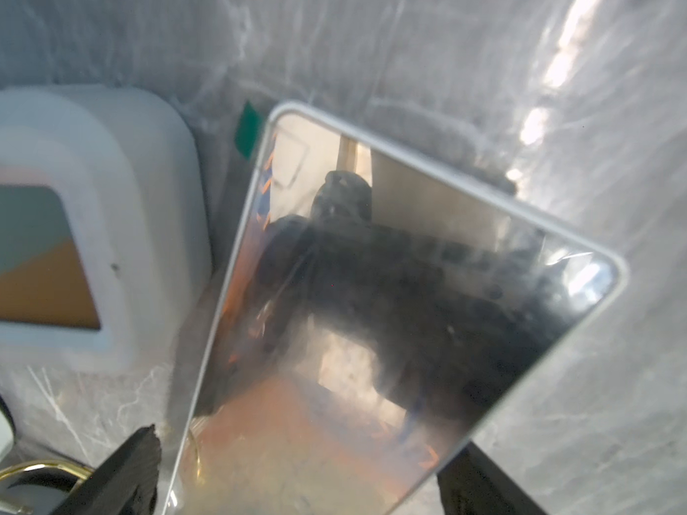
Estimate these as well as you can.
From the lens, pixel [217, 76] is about 6.8 cm away.
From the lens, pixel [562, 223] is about 8.2 cm away.
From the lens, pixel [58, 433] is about 12.9 cm away.
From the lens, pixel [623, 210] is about 8.0 cm away.
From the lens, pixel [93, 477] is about 6.7 cm away.
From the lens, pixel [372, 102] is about 7.0 cm away.
